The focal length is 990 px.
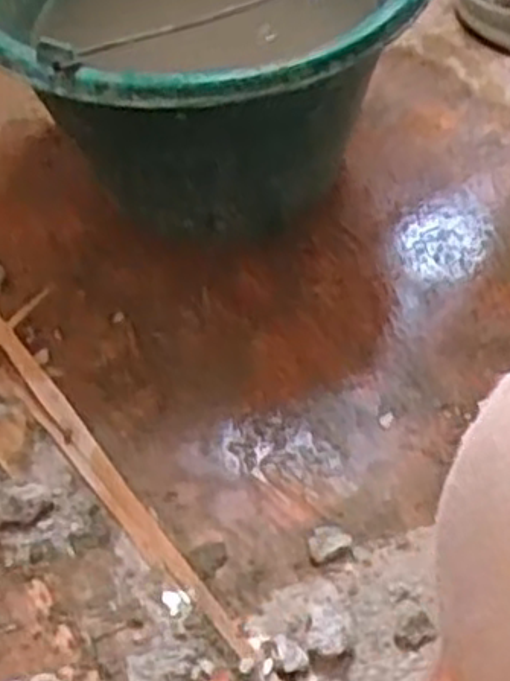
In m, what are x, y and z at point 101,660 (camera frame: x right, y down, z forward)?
(-0.075, 0.156, 0.498)

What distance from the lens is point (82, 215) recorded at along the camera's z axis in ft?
2.124

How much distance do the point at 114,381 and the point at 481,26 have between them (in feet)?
1.279

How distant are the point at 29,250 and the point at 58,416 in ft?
0.413

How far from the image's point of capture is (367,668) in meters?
0.485

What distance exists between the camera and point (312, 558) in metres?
0.515

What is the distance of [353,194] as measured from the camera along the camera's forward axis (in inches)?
25.40

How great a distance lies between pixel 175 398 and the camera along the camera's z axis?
1.889 ft

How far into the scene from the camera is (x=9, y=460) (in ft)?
1.834

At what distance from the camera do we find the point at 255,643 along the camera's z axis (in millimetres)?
495

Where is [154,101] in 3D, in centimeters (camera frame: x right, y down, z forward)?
(-4.8, -11.5, 46.9)

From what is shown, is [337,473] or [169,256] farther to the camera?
[169,256]

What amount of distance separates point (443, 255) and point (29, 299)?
0.257 metres

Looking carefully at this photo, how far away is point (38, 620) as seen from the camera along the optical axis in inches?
20.17

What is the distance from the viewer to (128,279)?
0.623 m

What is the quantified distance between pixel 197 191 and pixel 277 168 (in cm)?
4.9

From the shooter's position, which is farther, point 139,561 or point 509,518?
point 139,561

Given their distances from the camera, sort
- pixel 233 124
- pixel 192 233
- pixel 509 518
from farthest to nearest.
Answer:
pixel 192 233 > pixel 233 124 > pixel 509 518

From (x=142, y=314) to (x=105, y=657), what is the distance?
0.671 ft

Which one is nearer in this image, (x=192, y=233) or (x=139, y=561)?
(x=139, y=561)

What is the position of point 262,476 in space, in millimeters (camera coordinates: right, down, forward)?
(4, 73, 541)

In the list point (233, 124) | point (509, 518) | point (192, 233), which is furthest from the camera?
point (192, 233)

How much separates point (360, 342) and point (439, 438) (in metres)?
0.078
